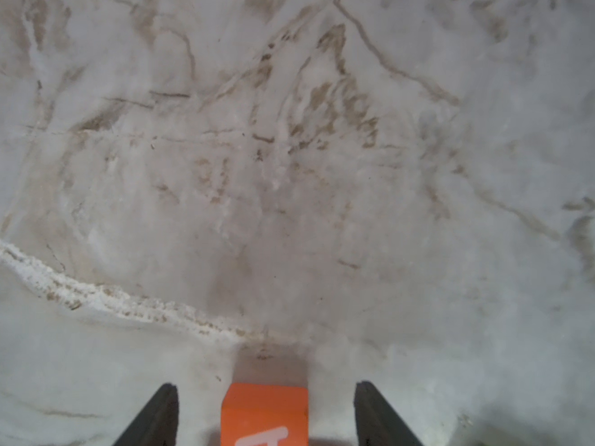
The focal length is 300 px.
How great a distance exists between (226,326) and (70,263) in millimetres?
70

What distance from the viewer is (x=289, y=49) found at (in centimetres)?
11.4

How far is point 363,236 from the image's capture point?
11.4 centimetres

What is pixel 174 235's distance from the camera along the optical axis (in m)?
0.115

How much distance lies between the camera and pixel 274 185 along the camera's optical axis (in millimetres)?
114

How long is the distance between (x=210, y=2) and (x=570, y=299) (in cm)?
16.2

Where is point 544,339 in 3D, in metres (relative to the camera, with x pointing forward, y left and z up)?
(0.112, -0.083, -0.037)

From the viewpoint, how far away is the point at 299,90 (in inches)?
4.50

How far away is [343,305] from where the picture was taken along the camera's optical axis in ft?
0.373

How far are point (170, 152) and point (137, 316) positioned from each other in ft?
0.206

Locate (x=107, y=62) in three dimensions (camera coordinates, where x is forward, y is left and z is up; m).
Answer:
(0.116, 0.077, 0.061)

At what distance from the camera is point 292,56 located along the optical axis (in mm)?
114

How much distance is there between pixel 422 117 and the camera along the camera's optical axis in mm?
113

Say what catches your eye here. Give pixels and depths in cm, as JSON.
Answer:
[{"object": "block", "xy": [265, 436], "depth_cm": 9.9}]

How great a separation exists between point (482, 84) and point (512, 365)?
0.091m
